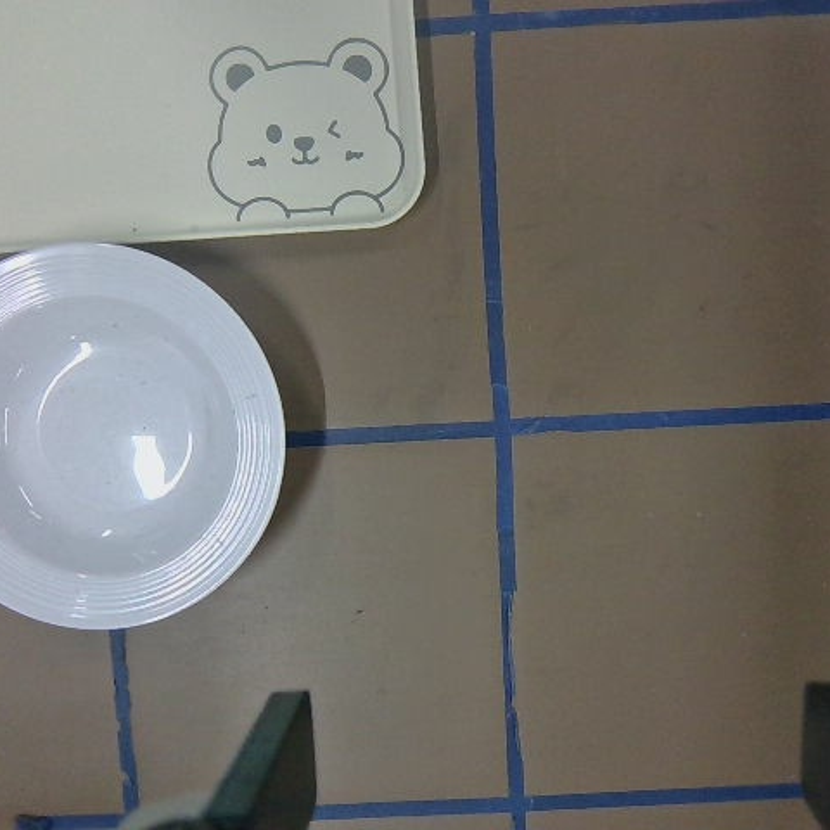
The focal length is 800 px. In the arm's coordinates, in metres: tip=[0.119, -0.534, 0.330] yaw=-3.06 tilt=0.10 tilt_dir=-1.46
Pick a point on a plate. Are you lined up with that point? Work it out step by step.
Plate: pixel (111, 427)
Spot straight below the gripper: (517, 503)
Offset right in the picture ≈ -0.245 m
Offset up in the picture ≈ 0.052 m
Picture right, in the arm's axes = (cos(yaw), sin(yaw)) = (cos(-3.06), sin(-3.06)) = (-0.997, -0.082)
Picture up, in the arm's axes = (-sin(yaw), cos(yaw)) = (0.082, -0.997)
Move = offset right × picture right + offset up × picture up = -0.245 × (-0.997, -0.082) + 0.052 × (0.082, -0.997) = (0.249, -0.032) m
New position = tip + move = (0.119, -0.534) + (0.249, -0.032) = (0.368, -0.566) m
Distance to move = √(0.249² + (-0.032)²) = 0.251 m
Lined up (within 0.02 m)? 0.251 ≥ 0.02, so no
